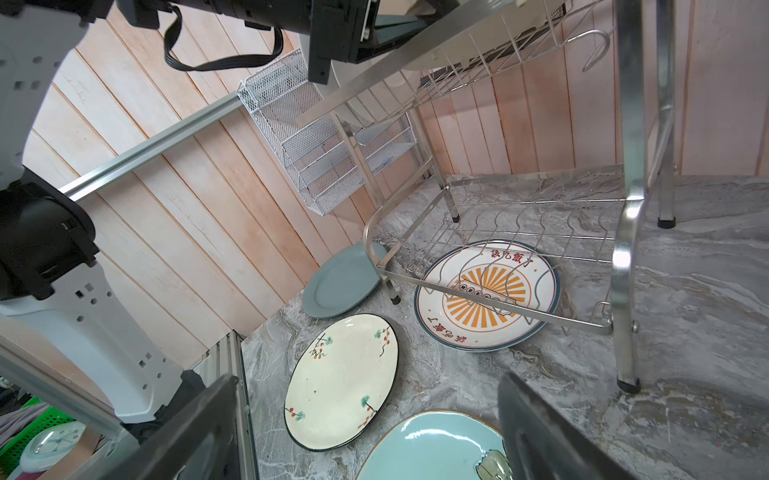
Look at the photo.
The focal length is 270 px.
* **side offset from the gripper to the pale blue plate at (436, 445):** 72 mm to the right
* **end effector approach distance the pale blue plate at (436, 445):** 102 mm
* **the pale blue plate at (436, 445) up/down offset (gripper frame):** 229 mm down
